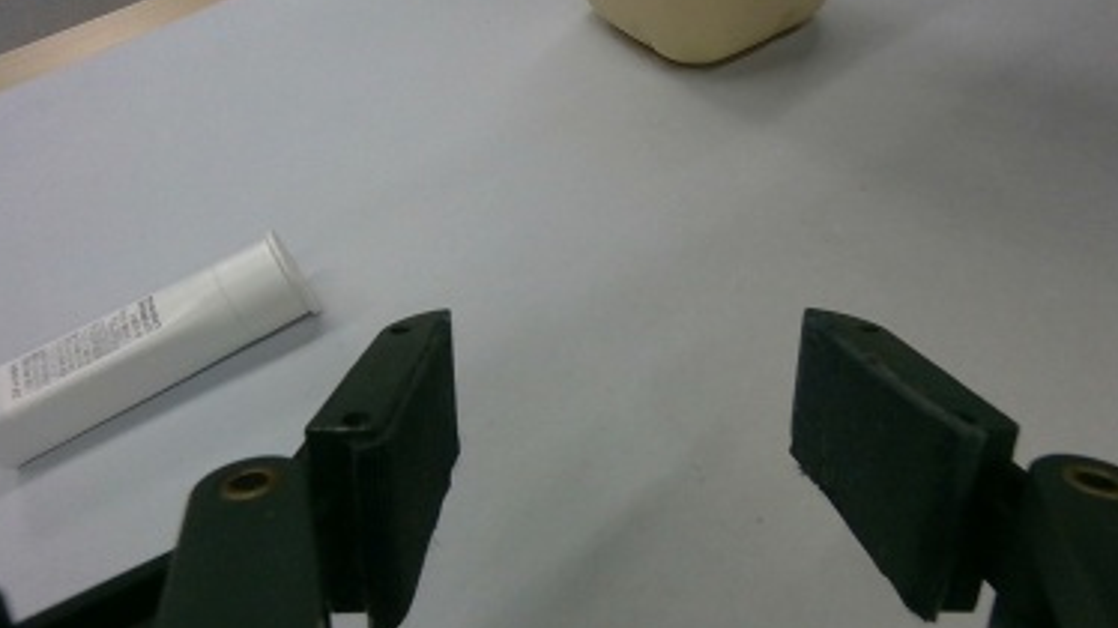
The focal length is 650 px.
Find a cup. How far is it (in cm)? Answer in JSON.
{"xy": [709, 4], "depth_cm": 22.9}
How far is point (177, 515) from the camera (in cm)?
16.0
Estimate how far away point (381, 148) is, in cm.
24.5
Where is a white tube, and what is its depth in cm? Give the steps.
Location: (121, 348)
Edges: (109, 316), (149, 396)
Apparent size = √((149 - 109)² + (396 - 316)²) = 89 px
Actual size ≈ 2.4 cm
Depth = focal length · actual size / apparent size = 650 · 2.4 / 89 = 17.5 cm
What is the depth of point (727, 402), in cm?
16.7
